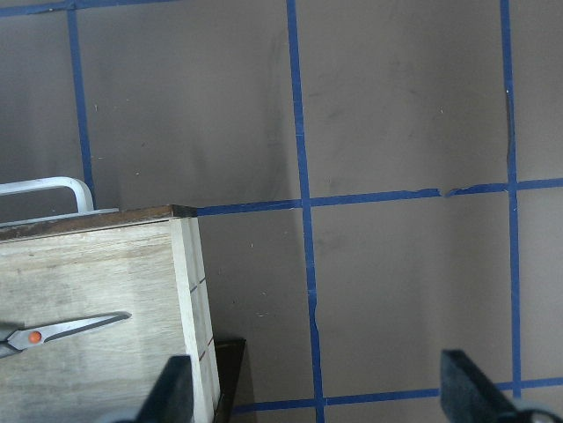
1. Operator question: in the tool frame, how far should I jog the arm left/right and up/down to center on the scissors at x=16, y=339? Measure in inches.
9.5 inches to the left; 2.7 inches down
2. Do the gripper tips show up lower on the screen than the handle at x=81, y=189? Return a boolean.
true
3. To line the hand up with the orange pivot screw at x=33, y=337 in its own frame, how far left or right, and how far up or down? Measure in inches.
8.9 inches to the left; 2.7 inches down
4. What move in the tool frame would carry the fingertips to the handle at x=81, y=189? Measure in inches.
6.7 inches to the left; 2.3 inches up; 6.4 inches forward
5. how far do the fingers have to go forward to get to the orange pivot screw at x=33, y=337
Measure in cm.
approx. 17.9 centimetres
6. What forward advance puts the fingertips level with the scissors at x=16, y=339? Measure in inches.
approx. 7.0 inches
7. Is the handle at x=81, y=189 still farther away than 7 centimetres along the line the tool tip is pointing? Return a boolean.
true
